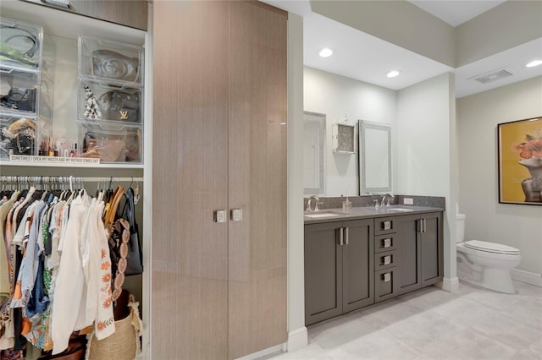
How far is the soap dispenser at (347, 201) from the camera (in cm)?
294.5
